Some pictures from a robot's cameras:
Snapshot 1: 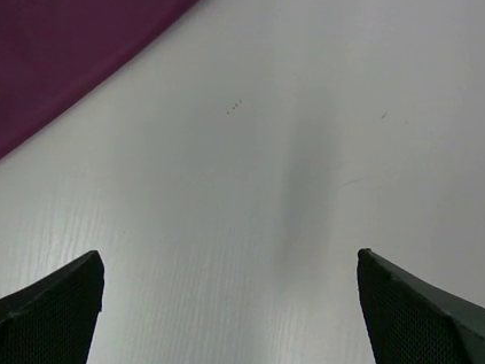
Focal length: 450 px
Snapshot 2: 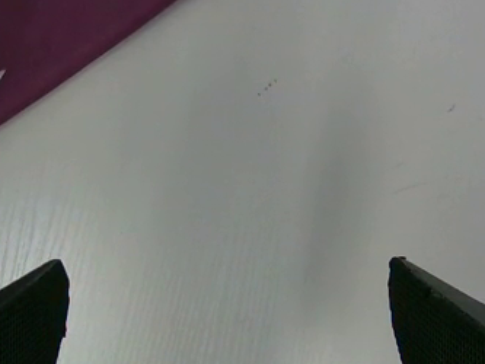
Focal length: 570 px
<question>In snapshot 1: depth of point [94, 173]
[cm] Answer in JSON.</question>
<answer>{"answer_cm": 31.2}</answer>
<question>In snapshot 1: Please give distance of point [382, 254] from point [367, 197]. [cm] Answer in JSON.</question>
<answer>{"answer_cm": 4.1}</answer>
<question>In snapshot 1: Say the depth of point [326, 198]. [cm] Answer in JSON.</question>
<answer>{"answer_cm": 31.3}</answer>
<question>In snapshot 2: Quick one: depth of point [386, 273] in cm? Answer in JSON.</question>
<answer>{"answer_cm": 31.5}</answer>
